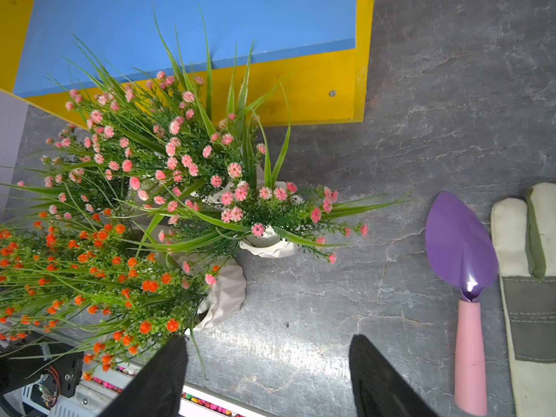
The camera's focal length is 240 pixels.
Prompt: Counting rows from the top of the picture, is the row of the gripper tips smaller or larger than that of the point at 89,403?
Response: Smaller.

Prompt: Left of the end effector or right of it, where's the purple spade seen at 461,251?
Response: Right.

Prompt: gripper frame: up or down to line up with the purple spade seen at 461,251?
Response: Down.

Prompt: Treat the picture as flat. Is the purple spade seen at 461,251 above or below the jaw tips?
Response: Above.

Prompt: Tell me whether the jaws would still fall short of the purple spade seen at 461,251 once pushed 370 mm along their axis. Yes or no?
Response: No.

